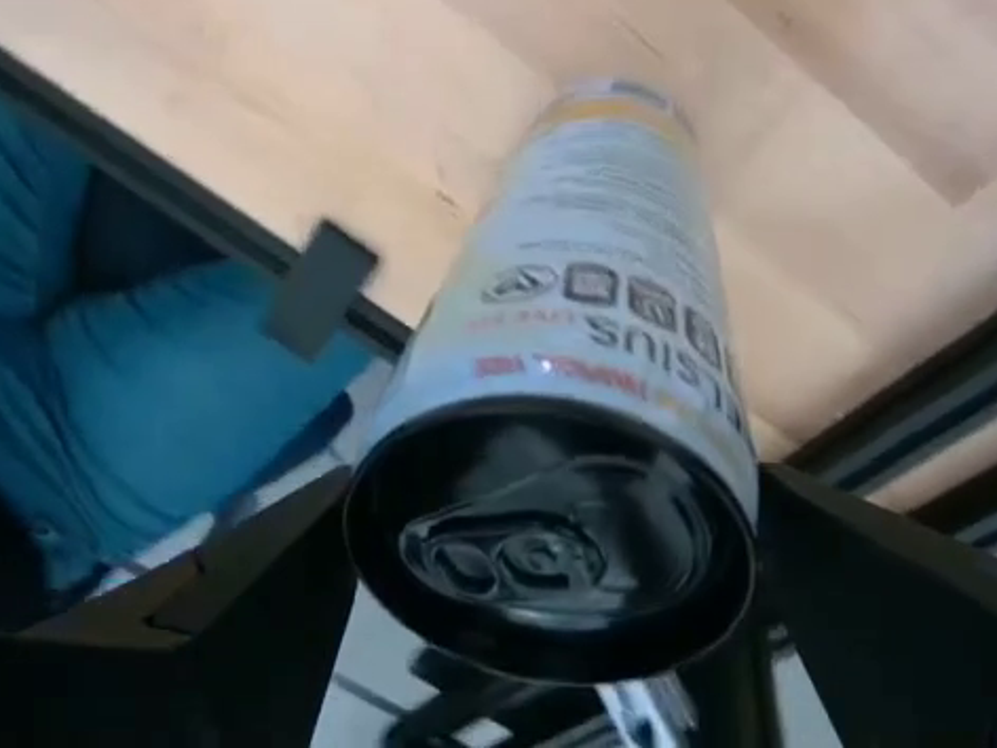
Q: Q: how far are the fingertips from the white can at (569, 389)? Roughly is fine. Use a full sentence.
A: The gap from the gripper tips to the white can at (569, 389) is around 0.03 m.
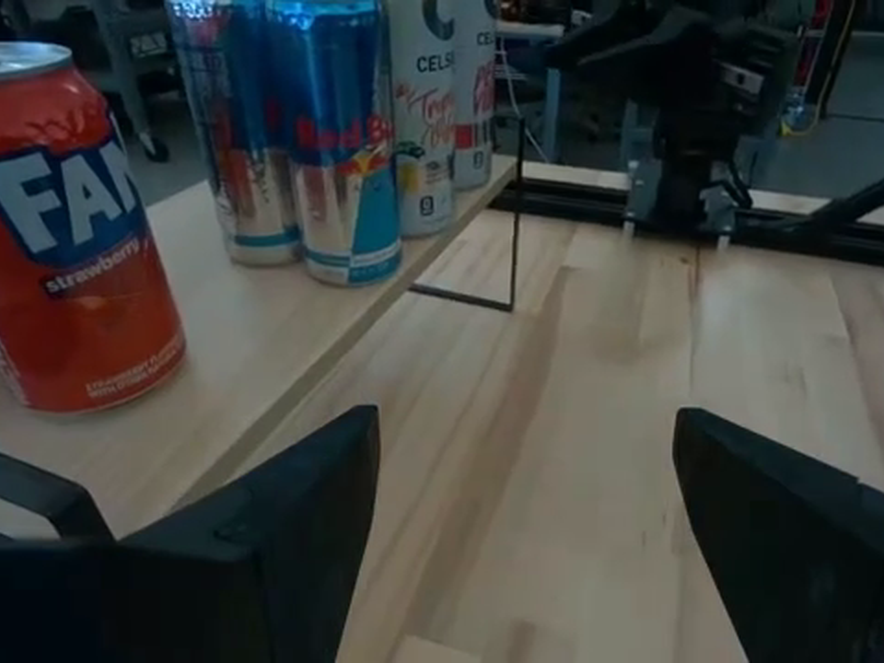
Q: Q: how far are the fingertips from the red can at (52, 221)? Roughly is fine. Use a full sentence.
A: The gap from the gripper tips to the red can at (52, 221) is around 0.17 m.
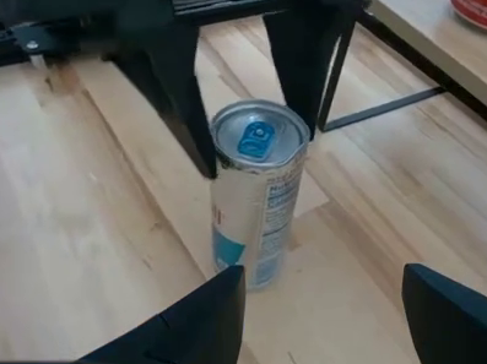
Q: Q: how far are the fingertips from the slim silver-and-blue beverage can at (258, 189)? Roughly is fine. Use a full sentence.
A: The gap from the gripper tips to the slim silver-and-blue beverage can at (258, 189) is around 0.10 m.
